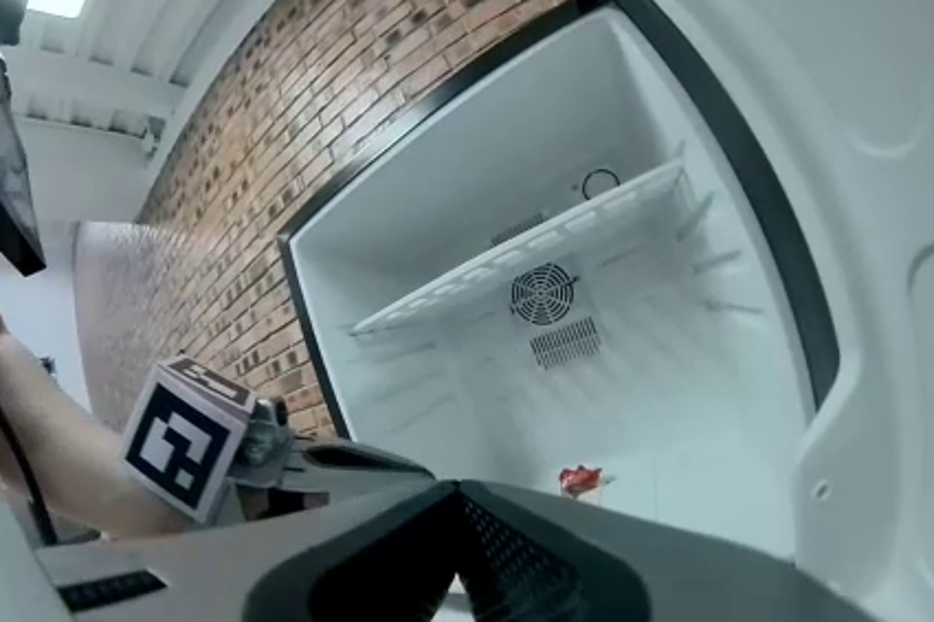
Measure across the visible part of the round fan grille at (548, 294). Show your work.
Physical span ≈ 7.5 cm
Endpoints: (513, 294), (572, 294)
Span in the image = 572 - 513 = 59 px
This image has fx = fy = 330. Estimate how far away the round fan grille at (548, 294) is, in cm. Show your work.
Depth = focal length · physical span / span in the image = 330 · 7.5 / 59 = 41.9 cm
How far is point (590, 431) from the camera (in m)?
0.400
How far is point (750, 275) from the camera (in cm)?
16.5
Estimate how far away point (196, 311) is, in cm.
114.6
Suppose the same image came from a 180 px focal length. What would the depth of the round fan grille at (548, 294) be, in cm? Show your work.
Depth = focal length · physical span / span in the image = 180 · 7.5 / 59 = 22.9 cm
